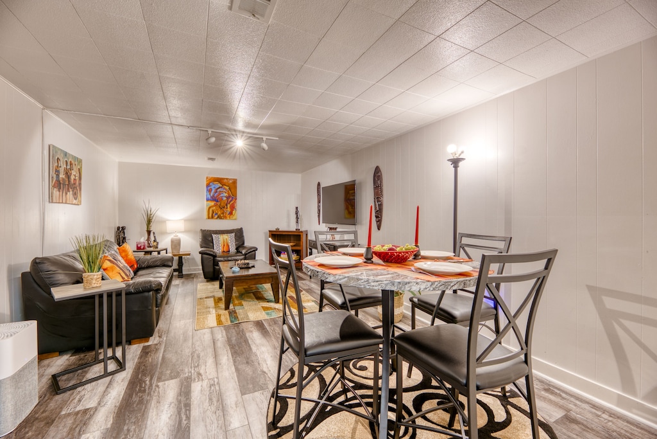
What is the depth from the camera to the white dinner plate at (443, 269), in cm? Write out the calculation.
Opposite edges: (415, 267), (472, 269)
True size across the line of sight ≈ 27.2 cm
Size in the image = √((472 − 415)² + (269 − 267)²) = 57 px
Focal length ≈ 270 px
Depth = focal length × true size / size in the image = 270 × 27.2 / 57 = 128.8 cm
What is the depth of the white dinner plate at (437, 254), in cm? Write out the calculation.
Opposite edges: (420, 254), (454, 255)
True size across the line of sight ≈ 22.7 cm
Size in the image = √((454 − 420)² + (255 − 254)²) = 34 px
Depth = focal length × true size / size in the image = 270 × 22.7 / 34 = 180.3 cm
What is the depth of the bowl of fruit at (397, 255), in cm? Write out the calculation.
Opposite edges: (372, 252), (416, 252)
True size across the line of sight ≈ 25.7 cm
Size in the image = 416 − 372 = 44 px
Depth = focal length × true size / size in the image = 270 × 25.7 / 44 = 157.7 cm
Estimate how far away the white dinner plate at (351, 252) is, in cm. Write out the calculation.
Opposite edges: (337, 251), (364, 251)
True size across the line of sight ≈ 19.6 cm
Size in the image = 364 − 337 = 27 px
Depth = focal length × true size / size in the image = 270 × 19.6 / 27 = 196.0 cm
